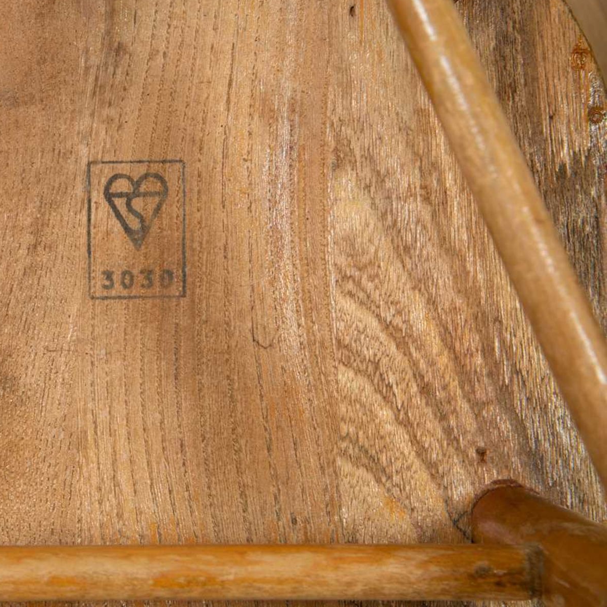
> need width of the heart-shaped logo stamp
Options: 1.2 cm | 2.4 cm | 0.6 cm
2.4 cm
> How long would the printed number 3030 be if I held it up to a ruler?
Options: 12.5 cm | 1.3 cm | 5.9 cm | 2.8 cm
2.8 cm
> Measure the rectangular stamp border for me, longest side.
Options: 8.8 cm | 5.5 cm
5.5 cm
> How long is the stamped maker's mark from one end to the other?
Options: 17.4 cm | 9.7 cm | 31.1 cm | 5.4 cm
5.4 cm
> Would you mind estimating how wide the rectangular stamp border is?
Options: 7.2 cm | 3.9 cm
3.9 cm
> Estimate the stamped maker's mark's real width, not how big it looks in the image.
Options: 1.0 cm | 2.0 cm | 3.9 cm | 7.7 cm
3.9 cm
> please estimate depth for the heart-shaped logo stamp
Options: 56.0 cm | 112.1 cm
56.0 cm
